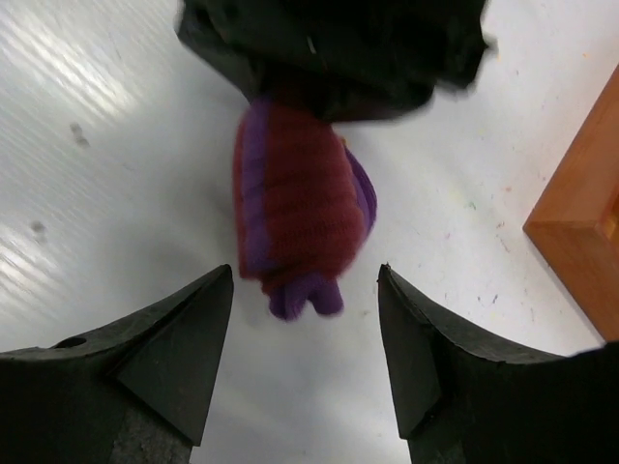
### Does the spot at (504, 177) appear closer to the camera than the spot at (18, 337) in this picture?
No

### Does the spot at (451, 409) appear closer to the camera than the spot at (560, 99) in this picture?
Yes

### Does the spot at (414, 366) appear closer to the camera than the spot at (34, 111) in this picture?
Yes

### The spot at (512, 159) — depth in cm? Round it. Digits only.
27

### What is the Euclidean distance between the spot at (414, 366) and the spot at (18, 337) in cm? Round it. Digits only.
15

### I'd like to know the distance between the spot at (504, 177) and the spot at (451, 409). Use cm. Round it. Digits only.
24

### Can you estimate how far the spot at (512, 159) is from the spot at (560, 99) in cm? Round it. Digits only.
8

